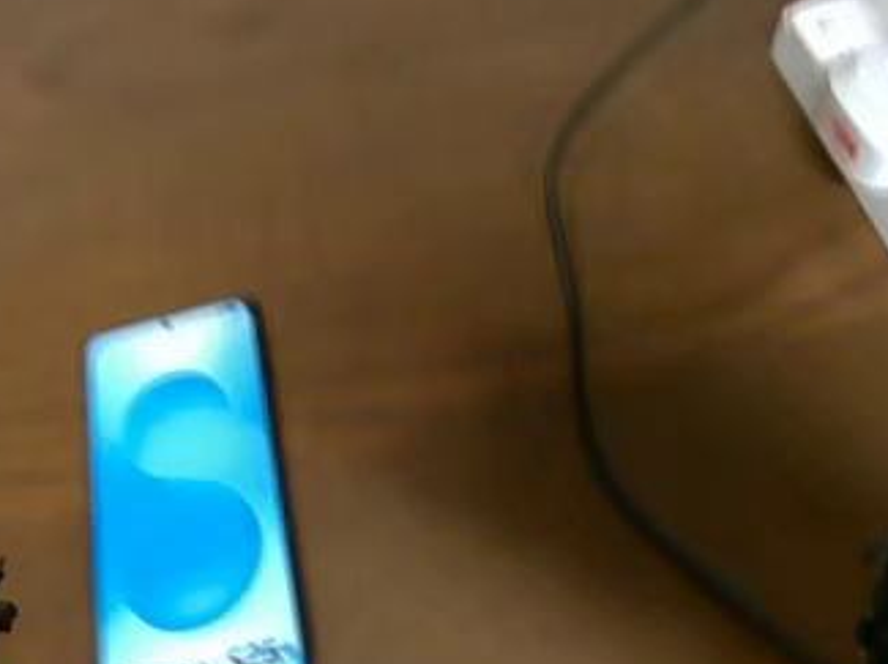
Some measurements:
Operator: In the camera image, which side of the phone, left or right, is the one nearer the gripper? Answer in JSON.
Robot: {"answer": "right"}
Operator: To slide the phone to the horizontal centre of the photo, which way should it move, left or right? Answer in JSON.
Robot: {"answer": "right"}
